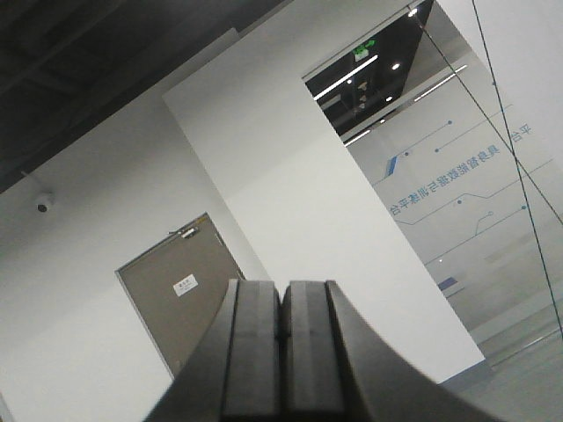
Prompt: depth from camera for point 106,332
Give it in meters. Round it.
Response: 3.58 meters

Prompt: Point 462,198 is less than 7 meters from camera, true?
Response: yes

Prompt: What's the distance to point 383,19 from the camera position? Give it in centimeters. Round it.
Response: 306 centimeters

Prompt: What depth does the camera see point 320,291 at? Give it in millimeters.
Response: 105 millimeters

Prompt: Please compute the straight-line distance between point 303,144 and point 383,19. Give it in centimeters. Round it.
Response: 102 centimeters

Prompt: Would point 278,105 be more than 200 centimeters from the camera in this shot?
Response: yes

